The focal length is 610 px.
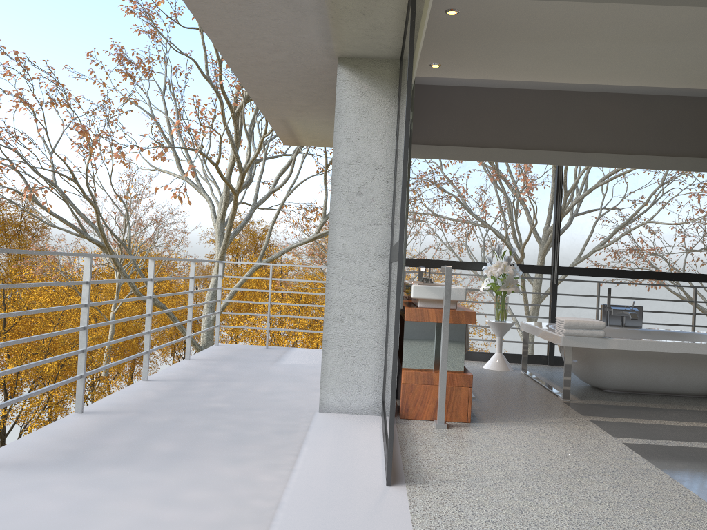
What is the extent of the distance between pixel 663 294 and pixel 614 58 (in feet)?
13.8

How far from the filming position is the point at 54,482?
2.51 m

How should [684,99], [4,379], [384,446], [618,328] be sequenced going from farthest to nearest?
[4,379] → [684,99] → [618,328] → [384,446]

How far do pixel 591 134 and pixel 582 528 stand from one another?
5238mm

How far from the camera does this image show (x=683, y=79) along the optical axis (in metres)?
5.47

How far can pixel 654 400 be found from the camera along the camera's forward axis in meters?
4.96

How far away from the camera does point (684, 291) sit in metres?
19.7

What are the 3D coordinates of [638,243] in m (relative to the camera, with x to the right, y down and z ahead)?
(3.81, -0.21, 8.18)

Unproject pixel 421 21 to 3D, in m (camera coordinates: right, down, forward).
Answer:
(0.37, -1.28, 3.30)

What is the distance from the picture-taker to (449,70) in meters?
5.57

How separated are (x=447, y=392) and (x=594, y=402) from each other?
1559 millimetres

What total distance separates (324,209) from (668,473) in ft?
49.5

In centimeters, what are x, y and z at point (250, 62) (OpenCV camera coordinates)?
(-70, -135, 419)

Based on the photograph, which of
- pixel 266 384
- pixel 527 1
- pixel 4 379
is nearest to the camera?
pixel 527 1

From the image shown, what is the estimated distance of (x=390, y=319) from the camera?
10.2ft

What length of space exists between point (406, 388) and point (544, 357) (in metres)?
3.29

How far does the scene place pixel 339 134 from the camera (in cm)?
398

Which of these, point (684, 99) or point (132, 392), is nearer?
point (132, 392)

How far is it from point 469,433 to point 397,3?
2442mm

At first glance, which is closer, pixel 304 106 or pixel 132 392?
pixel 132 392

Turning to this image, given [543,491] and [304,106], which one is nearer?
[543,491]

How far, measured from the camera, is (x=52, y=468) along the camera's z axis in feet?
8.77

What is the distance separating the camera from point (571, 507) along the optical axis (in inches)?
99.9
